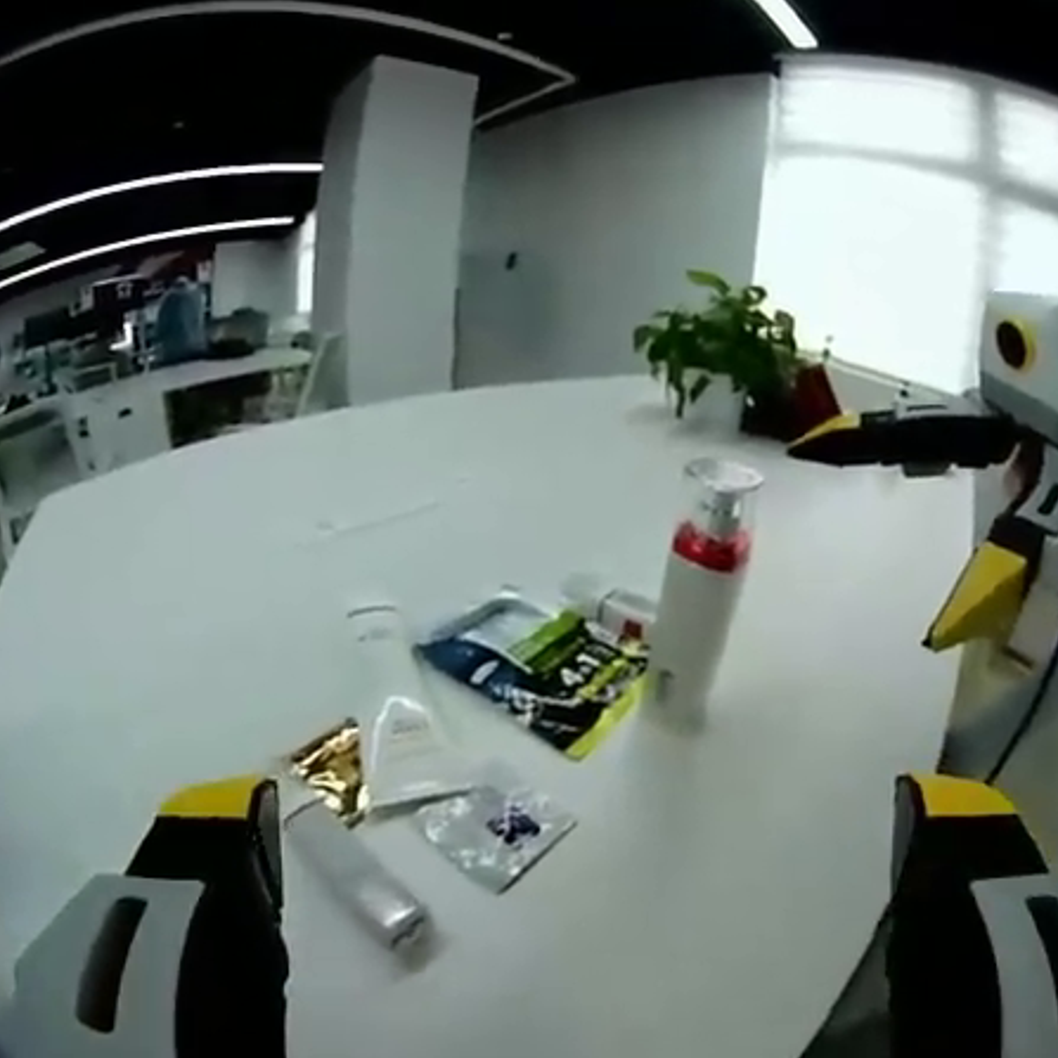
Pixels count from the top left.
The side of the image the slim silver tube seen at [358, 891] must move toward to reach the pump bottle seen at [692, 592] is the right.
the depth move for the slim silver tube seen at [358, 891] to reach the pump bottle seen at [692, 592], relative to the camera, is farther
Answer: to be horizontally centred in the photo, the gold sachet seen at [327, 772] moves right.
